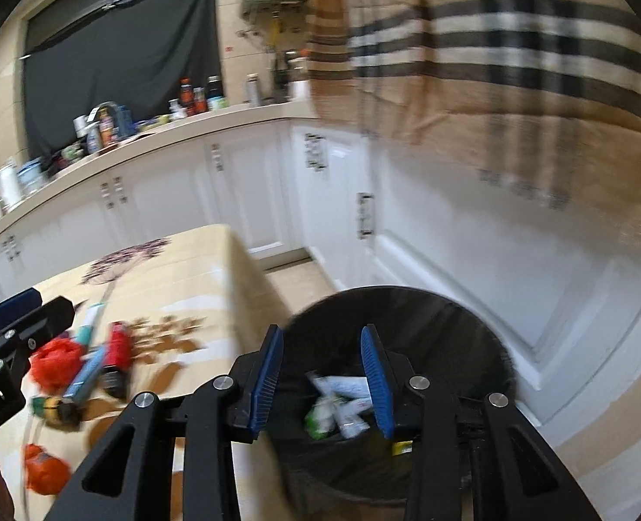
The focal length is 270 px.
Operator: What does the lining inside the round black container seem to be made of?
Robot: Thin black plastic
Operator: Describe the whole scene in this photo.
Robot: A gripper with blue-lined fingers is held above a round black container with some wrappers inside, in a room with white cabinets. To the left is a table with a patterned cloth and several colourful items on it, and bottles and other things stand on the counter behind. A checked cloth hangs at the upper right.
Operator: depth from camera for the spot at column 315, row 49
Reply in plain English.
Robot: The z-distance from the camera to the spot at column 315, row 49 is 39.9 cm.
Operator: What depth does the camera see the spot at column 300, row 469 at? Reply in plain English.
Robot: The spot at column 300, row 469 lies at roughly 17.0 cm from the camera.
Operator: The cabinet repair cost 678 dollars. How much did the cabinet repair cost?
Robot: The cabinet repair cost 678 dollars.
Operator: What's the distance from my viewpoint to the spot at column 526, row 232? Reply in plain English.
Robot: The camera is separated from the spot at column 526, row 232 by 25.2 cm.
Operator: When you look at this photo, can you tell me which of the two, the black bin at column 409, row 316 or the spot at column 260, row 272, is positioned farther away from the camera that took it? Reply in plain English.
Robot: From the camera's viewpoint, the farther of the black bin at column 409, row 316 and the spot at column 260, row 272 is the spot at column 260, row 272.
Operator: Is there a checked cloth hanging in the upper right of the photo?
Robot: Yes, there is.
